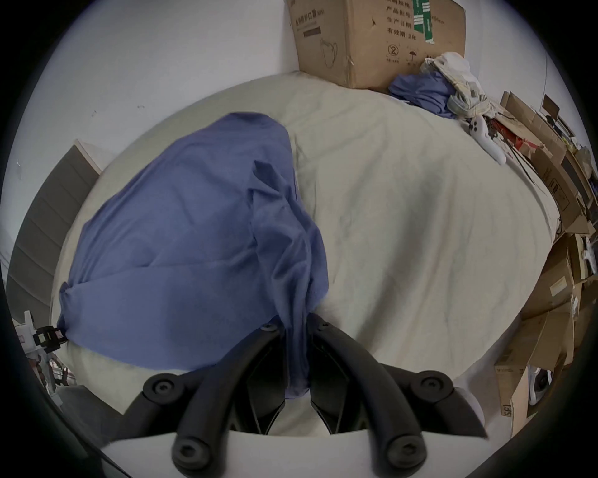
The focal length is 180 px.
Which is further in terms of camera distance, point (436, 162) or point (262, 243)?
point (436, 162)

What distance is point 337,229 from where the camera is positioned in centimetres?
14.4

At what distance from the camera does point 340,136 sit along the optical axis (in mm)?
218

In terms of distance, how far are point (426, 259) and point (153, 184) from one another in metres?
0.357

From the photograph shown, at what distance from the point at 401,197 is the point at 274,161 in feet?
0.455

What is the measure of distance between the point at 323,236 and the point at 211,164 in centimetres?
17.3

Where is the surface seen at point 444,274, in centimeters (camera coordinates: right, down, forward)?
(11.6, 2.8, 10.8)

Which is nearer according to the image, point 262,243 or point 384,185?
point 262,243

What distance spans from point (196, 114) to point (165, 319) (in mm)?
657

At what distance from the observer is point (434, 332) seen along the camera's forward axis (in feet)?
0.295

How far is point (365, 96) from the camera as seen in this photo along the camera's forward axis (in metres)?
0.316

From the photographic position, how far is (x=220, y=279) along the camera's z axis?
0.444ft

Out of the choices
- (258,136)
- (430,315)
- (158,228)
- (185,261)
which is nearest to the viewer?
(430,315)

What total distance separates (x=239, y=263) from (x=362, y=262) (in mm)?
98

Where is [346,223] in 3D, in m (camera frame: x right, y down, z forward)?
(0.040, -0.014, 0.145)

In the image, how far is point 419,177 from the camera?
16.3cm

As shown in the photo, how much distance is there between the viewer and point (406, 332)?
9.5 centimetres

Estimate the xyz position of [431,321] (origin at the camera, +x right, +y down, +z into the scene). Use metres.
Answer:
(0.095, 0.059, 0.094)

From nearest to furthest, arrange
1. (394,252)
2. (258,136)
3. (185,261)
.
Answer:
(394,252) < (185,261) < (258,136)

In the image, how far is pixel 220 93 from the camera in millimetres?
616

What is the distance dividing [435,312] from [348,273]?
74 millimetres

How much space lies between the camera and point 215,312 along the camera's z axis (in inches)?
4.84

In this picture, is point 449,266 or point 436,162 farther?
point 436,162
